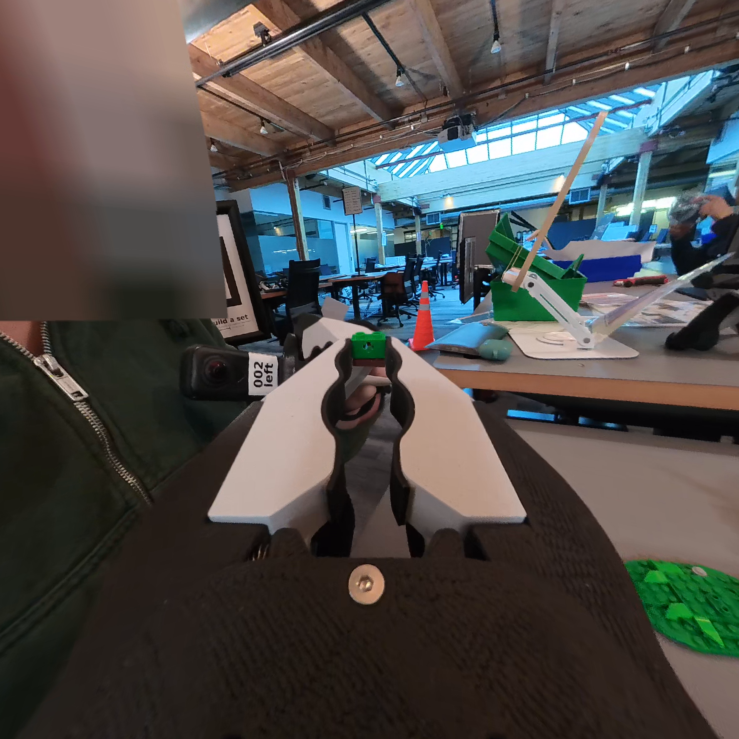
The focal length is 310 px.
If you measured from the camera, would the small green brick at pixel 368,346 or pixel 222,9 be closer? the small green brick at pixel 368,346
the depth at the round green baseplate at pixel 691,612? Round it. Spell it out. twenty-two centimetres
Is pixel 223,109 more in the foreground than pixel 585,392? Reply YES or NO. NO
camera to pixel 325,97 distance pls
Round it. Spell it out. four hundred sixty-three centimetres
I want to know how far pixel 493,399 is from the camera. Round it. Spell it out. fifty-six centimetres
